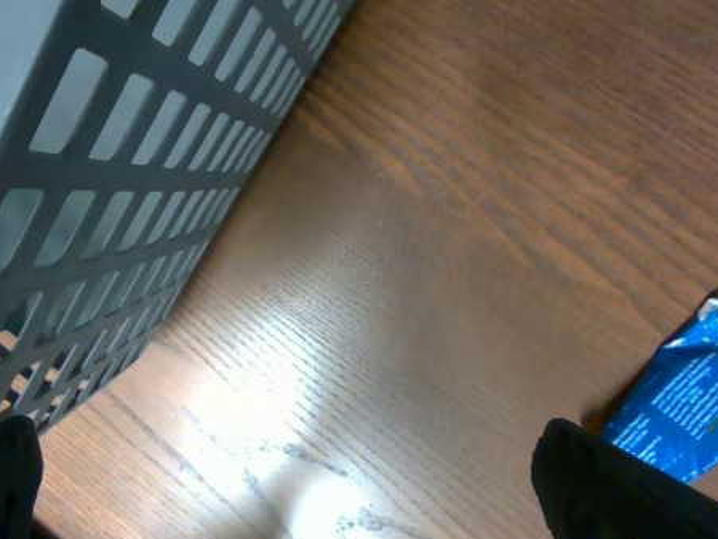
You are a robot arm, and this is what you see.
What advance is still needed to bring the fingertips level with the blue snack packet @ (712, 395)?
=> About 14.5 cm.
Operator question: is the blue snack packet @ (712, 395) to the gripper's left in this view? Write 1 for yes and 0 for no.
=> 0
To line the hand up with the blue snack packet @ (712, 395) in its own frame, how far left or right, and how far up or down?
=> 22.9 cm right, then 11.2 cm down.
